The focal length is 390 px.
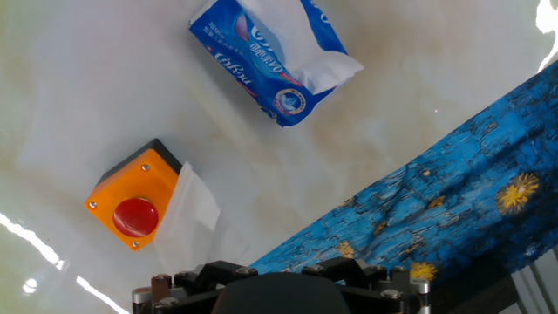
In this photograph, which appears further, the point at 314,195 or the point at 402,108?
the point at 314,195

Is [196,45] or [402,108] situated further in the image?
[402,108]

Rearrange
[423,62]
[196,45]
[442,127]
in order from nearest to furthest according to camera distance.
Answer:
[196,45], [423,62], [442,127]

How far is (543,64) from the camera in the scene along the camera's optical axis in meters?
0.45

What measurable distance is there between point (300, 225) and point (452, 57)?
26.3 centimetres

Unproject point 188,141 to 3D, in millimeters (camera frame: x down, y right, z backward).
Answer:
(-23, -103, -432)

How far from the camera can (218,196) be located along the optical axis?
465mm

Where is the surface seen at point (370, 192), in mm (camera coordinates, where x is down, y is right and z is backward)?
(37, 109, -491)

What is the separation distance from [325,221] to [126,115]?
0.27 m

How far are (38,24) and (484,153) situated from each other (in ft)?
1.66

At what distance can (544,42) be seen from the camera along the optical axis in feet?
1.45

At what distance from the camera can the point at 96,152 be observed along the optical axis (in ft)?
1.39

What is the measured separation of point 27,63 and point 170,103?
0.448ft

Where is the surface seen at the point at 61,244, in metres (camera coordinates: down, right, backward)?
(0.096, -0.259, -0.463)

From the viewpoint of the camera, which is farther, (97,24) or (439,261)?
(439,261)

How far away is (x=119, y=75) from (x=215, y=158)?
0.13 m

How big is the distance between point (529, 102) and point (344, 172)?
235 millimetres

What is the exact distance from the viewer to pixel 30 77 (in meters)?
0.38

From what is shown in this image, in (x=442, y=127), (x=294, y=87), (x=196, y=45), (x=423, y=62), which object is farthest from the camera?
(x=442, y=127)

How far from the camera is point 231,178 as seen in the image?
45.8 centimetres

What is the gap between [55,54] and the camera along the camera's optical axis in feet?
1.24

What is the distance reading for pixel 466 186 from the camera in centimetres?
50.7

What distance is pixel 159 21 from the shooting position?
0.38 m
